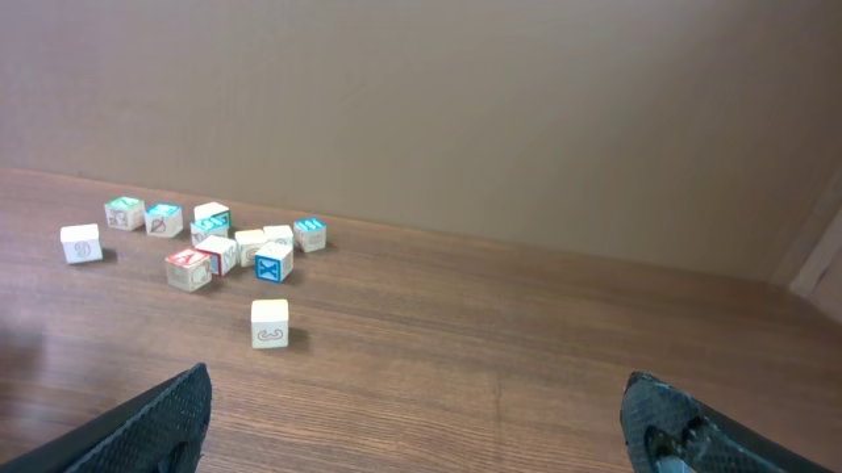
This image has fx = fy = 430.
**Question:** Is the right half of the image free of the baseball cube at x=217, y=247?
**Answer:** yes

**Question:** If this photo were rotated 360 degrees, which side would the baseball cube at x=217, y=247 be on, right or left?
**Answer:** left

